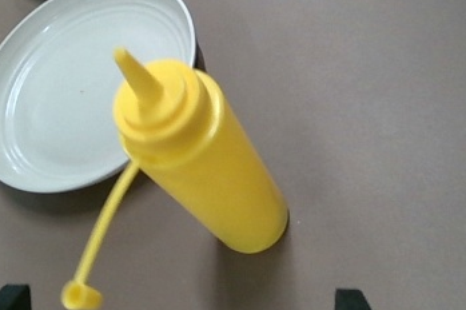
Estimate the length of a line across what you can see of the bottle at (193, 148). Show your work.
Real span ≈ 4.4 cm
Opposite edges: (147, 175), (238, 122)
Span in pixels = √((238 − 147)² + (175 − 122)²) = 105 px
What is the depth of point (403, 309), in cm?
27.2
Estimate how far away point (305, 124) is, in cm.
34.6
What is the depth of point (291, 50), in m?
0.380
